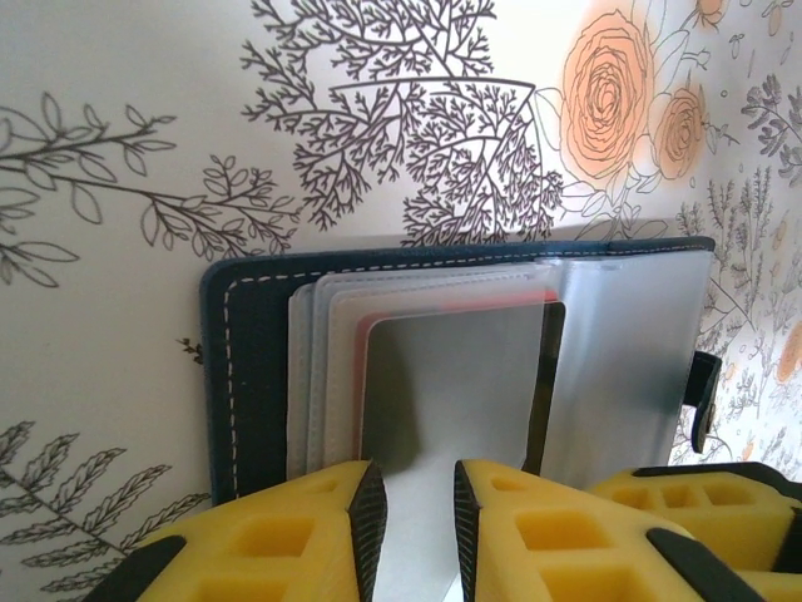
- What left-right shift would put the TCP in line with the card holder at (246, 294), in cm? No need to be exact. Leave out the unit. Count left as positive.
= 3
